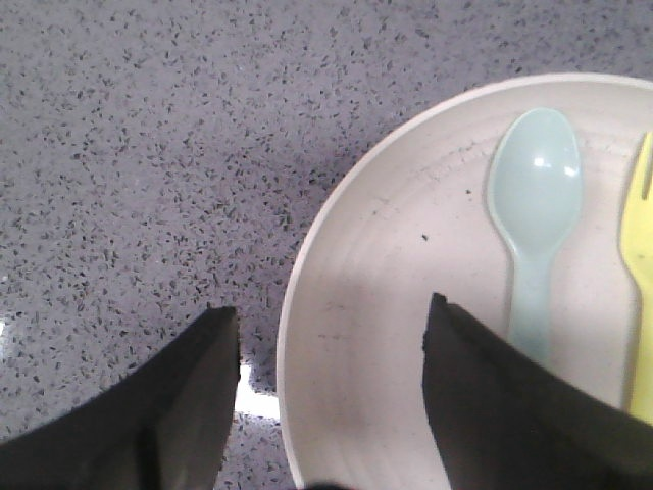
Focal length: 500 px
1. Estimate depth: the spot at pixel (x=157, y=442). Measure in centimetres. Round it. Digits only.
7
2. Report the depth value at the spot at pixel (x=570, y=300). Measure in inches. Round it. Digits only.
7
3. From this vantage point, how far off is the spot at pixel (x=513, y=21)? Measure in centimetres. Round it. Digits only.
21
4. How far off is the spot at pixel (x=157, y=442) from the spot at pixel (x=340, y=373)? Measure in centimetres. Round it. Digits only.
12
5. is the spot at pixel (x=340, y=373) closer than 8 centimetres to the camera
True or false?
false
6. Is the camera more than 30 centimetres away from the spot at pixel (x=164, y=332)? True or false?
false
